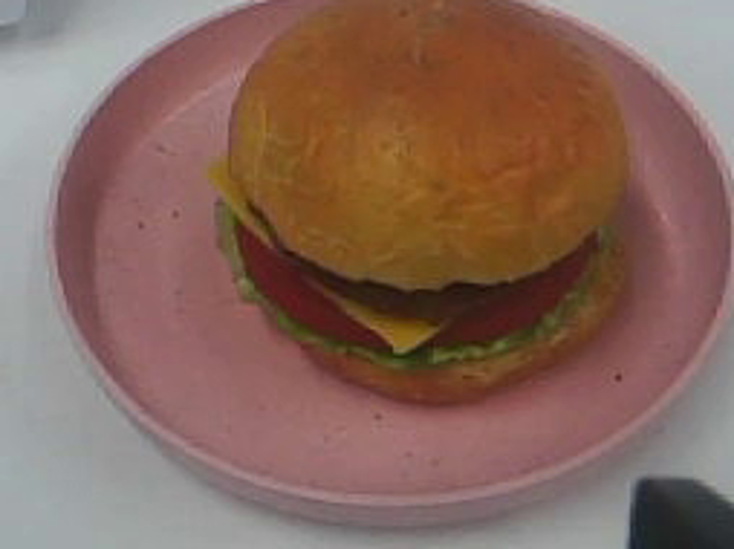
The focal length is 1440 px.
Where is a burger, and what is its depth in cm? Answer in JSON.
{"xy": [420, 177], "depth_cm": 34.6}
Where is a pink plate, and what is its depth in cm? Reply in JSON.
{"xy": [189, 359], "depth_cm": 42.7}
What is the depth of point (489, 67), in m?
0.358
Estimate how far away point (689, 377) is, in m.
0.391
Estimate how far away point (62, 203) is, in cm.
44.2
